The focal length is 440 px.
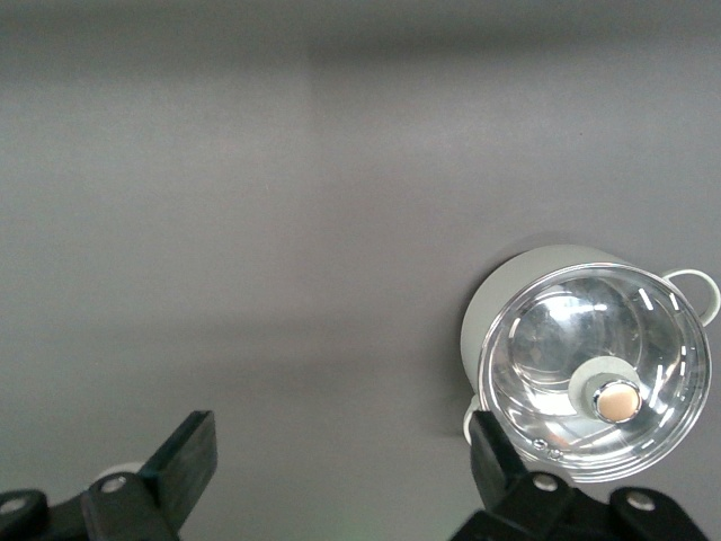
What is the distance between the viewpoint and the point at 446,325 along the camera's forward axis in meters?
0.593

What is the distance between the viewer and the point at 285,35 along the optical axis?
53.9 cm

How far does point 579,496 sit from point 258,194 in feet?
1.750

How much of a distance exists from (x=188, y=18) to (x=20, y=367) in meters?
0.557

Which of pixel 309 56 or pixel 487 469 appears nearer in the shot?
pixel 487 469

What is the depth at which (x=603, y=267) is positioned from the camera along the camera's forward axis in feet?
1.458

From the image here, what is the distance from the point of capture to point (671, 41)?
1.680 feet

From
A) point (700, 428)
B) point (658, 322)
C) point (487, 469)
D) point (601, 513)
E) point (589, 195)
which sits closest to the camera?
point (601, 513)

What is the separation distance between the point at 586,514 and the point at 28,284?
29.43 inches

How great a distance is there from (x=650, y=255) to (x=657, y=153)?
0.417 ft

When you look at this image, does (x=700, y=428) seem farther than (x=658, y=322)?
Yes

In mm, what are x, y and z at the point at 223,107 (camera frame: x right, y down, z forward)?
(-180, -212, 560)

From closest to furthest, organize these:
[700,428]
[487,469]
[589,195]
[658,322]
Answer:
1. [487,469]
2. [658,322]
3. [589,195]
4. [700,428]

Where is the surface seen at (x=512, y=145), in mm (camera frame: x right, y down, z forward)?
(186, -159, 546)

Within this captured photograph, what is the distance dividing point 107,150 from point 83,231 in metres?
0.118

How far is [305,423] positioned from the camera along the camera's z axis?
63.4cm

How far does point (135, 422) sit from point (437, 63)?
66.0 centimetres

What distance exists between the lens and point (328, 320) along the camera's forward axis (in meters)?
0.603

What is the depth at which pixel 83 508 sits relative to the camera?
0.324 ft

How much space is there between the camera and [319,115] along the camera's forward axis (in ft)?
1.817

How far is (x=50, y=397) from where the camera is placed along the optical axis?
2.142 ft

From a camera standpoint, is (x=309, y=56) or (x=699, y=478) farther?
(x=699, y=478)

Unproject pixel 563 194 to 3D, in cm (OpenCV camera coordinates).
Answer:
(25.5, -9.9, 55.2)
